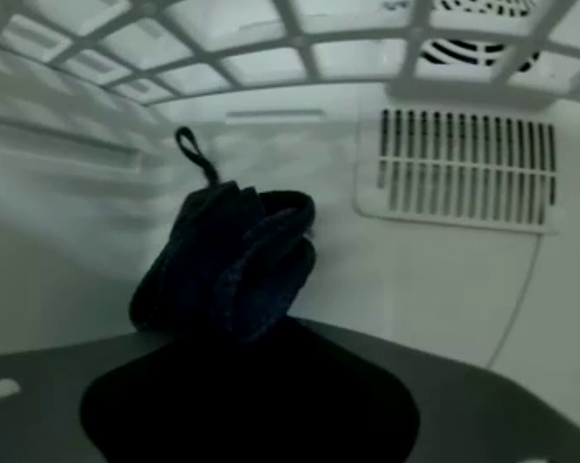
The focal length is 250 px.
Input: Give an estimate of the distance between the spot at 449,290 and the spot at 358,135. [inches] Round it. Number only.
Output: 3
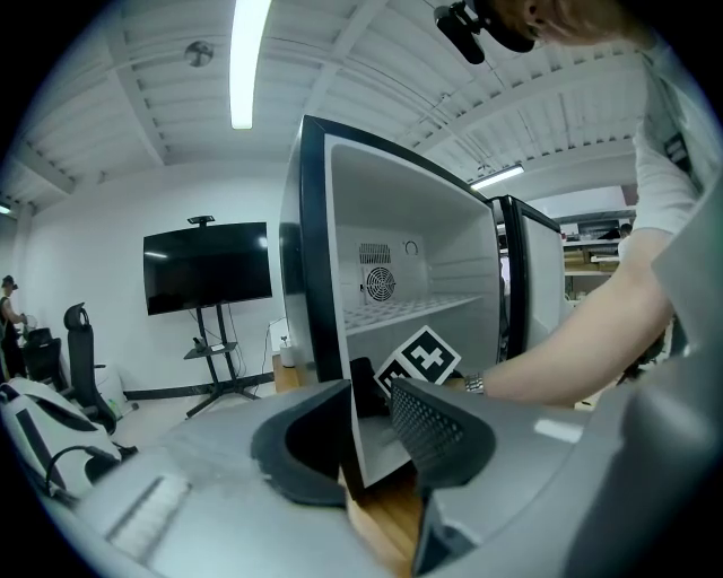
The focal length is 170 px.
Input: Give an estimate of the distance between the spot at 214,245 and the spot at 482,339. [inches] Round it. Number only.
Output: 75
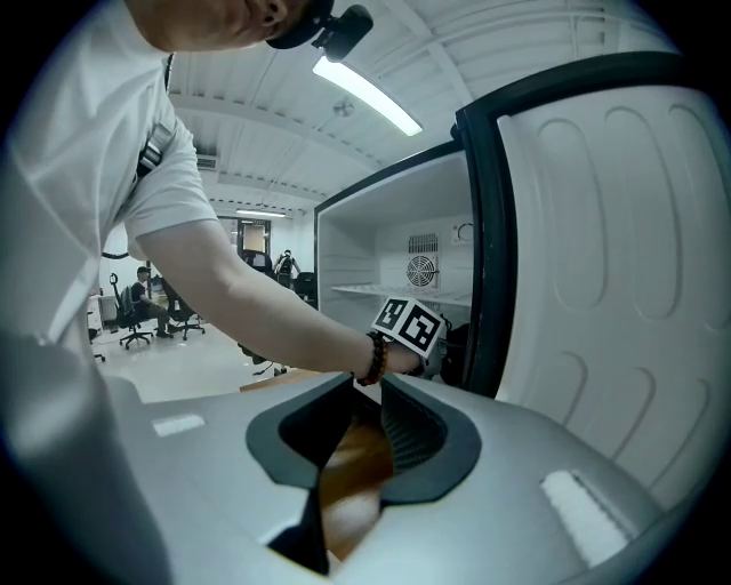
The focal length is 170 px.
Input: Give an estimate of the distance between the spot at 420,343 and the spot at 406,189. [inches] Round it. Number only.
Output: 10
